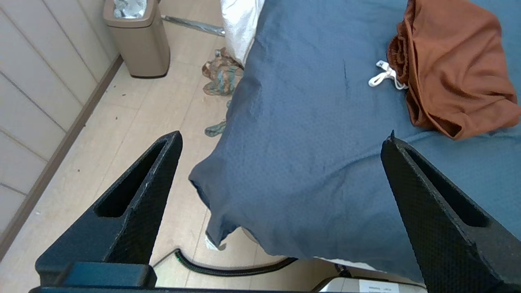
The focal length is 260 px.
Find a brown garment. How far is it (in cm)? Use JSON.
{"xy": [451, 69], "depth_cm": 45.2}
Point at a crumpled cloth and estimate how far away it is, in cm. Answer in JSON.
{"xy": [221, 75], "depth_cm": 101.2}
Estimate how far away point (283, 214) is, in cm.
40.0
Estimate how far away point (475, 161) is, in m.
0.449
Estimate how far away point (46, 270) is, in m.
0.064
